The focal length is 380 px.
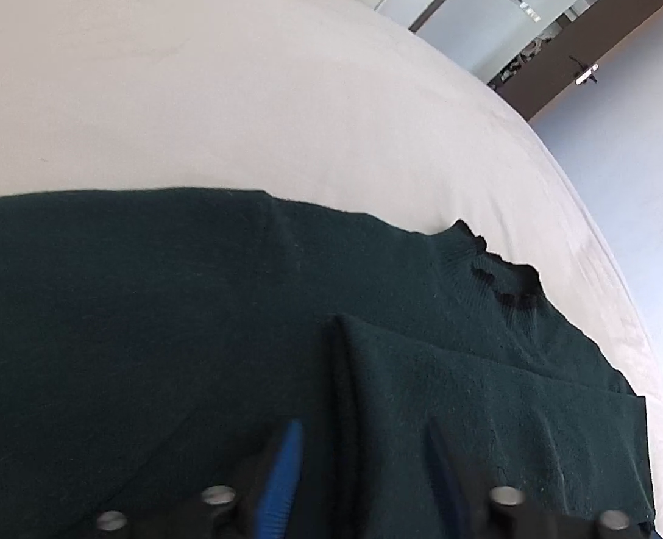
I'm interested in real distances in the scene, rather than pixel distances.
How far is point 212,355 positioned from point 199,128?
0.151 meters

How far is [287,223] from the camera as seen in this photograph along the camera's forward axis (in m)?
0.182

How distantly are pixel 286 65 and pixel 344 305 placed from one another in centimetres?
28.4

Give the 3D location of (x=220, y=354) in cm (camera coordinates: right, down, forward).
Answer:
(-4.2, 3.1, 13.3)

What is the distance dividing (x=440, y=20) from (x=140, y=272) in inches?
139.14

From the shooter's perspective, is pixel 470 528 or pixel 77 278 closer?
pixel 470 528

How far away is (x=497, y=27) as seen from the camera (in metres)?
2.783

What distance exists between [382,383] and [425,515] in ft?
0.198

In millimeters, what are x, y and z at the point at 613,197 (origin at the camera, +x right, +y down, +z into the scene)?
(1312, -402, 1384)

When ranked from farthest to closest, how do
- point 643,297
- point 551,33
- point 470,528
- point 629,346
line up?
point 551,33
point 643,297
point 629,346
point 470,528

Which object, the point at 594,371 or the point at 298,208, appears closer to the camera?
the point at 298,208

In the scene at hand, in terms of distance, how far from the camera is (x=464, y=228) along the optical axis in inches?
10.94

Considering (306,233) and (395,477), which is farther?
(306,233)

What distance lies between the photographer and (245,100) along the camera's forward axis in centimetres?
25.9

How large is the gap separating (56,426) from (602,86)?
2.399 meters

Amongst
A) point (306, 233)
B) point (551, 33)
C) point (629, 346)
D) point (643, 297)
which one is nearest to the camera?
point (306, 233)

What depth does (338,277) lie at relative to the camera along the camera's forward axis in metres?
0.182

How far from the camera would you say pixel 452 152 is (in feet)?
1.382

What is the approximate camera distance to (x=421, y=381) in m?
0.169

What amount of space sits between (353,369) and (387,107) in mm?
340

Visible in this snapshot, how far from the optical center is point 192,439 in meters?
0.107

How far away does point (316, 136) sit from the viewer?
0.273m

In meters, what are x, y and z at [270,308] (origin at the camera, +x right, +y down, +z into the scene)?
(-0.026, 0.016, 0.154)
